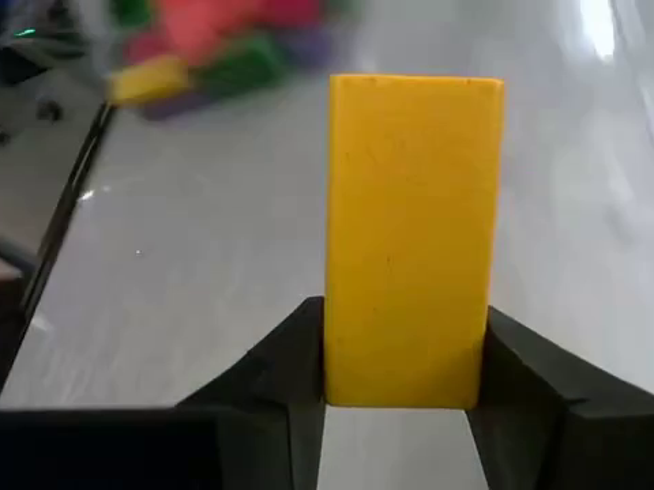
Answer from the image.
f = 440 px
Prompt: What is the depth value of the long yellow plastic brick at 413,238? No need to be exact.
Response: 3 in

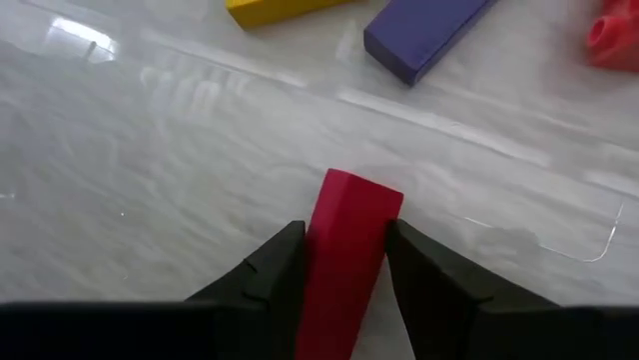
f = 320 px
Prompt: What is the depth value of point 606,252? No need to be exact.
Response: 4 in

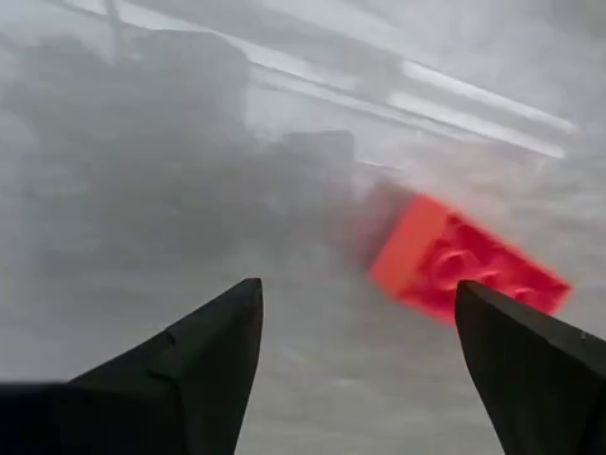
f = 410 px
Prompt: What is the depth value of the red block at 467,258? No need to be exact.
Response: 5 in

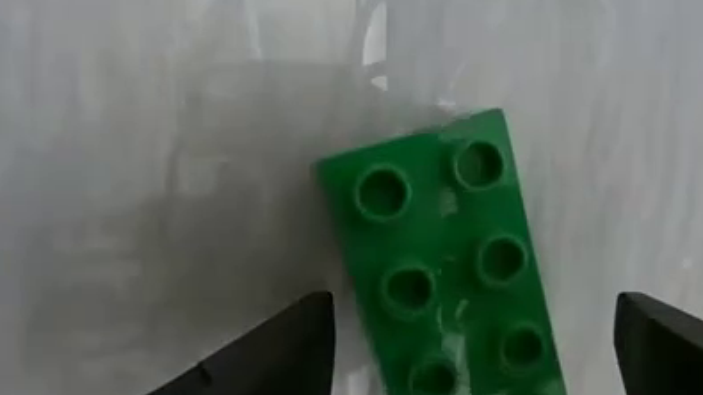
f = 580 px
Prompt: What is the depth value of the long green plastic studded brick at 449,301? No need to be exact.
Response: 4 in

